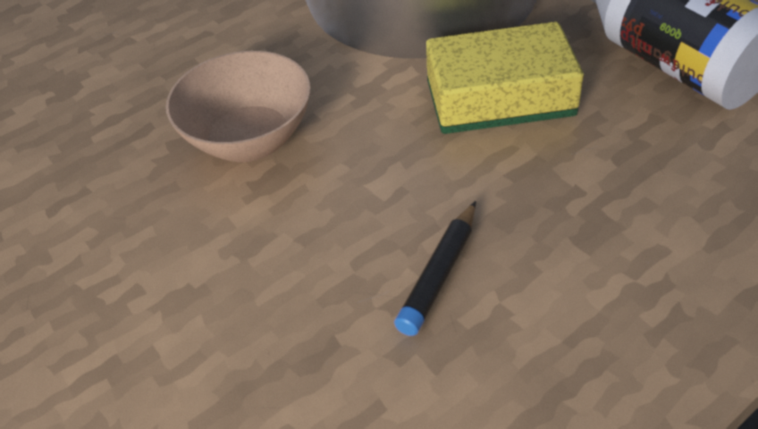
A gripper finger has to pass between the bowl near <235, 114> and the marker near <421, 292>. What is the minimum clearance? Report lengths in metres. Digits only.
0.12
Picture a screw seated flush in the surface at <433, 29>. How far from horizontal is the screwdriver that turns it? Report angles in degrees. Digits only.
11
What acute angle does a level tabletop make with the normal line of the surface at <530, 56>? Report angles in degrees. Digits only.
90
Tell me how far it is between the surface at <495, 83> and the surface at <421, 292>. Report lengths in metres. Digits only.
0.15
